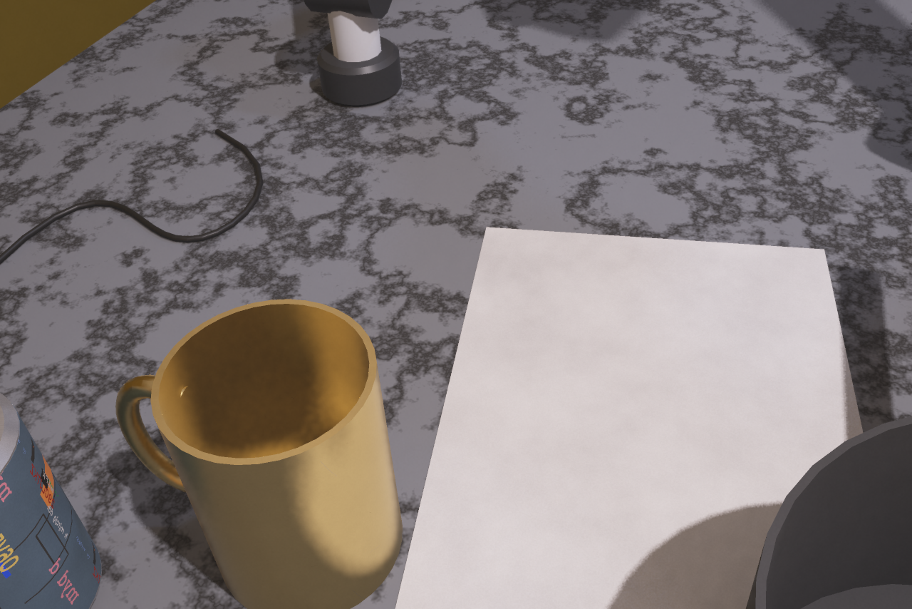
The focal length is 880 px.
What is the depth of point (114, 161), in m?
0.687
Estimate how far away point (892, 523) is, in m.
0.357
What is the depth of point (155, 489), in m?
0.452
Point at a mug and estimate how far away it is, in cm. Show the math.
Location: (268, 403)
Edges: (202, 323), (381, 583)
Apparent span = √((381 − 202)² + (583 − 323)²) = 316 px
True span ≈ 14.3 cm
Depth = focal length × true span ÷ apparent span = 880 × 14.3 ÷ 316 = 39.8 cm
